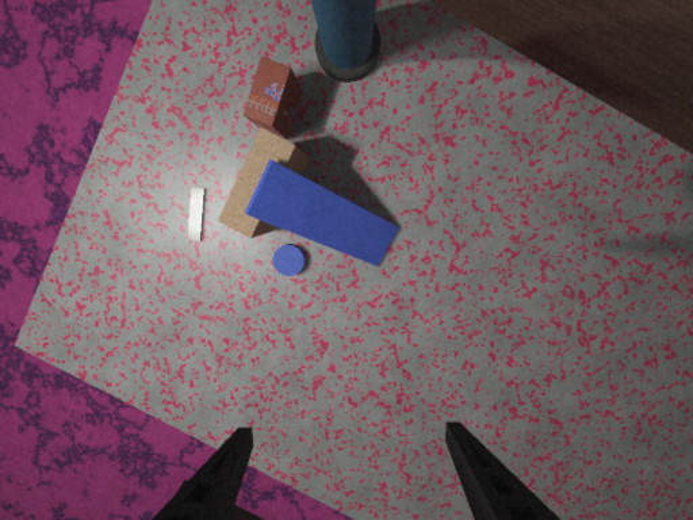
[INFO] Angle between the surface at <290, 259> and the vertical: 90 degrees
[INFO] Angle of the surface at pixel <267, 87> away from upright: 90 degrees
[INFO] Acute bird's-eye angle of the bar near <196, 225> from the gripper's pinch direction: 81 degrees
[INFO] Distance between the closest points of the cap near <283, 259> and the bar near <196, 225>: 117 mm
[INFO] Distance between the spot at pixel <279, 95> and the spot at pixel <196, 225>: 238 mm
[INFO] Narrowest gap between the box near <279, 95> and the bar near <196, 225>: 124 mm
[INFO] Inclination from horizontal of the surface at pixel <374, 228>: 37 degrees
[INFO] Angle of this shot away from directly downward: 9 degrees
